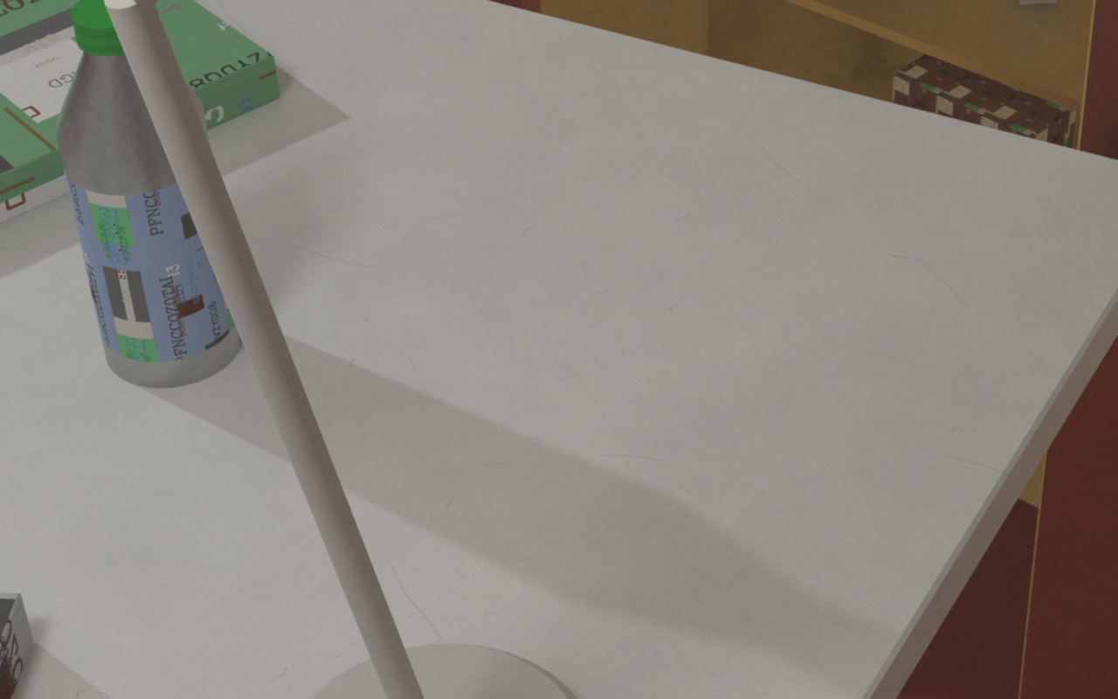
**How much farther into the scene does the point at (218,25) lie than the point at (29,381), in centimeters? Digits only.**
18

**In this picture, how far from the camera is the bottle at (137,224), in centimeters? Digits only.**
97

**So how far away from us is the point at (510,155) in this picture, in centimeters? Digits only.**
115

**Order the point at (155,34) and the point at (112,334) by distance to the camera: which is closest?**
point at (155,34)

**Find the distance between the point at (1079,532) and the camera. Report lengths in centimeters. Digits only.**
175

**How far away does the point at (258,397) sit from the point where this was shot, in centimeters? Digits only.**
101

